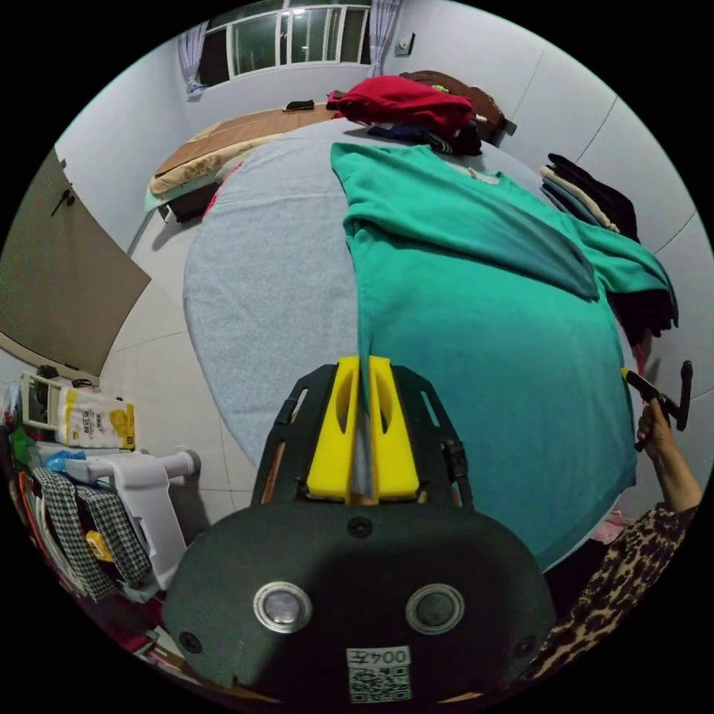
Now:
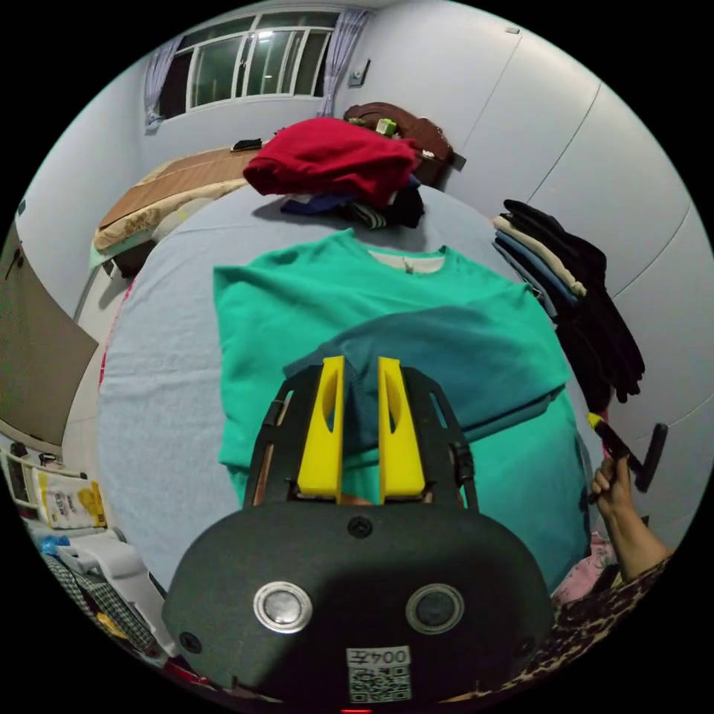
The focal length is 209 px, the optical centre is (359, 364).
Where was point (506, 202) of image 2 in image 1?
[550, 155]
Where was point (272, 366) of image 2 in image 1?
[386, 190]
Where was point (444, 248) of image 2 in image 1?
[499, 173]
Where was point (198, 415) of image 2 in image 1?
[320, 212]
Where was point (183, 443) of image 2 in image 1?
[302, 226]
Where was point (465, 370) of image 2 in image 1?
[523, 232]
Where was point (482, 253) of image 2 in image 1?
[531, 189]
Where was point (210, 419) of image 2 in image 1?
[332, 214]
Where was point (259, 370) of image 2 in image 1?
[378, 189]
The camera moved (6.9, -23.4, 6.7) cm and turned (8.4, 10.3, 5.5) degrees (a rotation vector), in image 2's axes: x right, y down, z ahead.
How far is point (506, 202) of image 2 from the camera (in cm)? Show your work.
In image 1: (550, 155)
Lens distortion: too large to triangulate
Depth ≈ 46.3 cm
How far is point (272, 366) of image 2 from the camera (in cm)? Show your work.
In image 1: (386, 190)
Lens distortion: too large to triangulate
Depth ≈ 23.1 cm
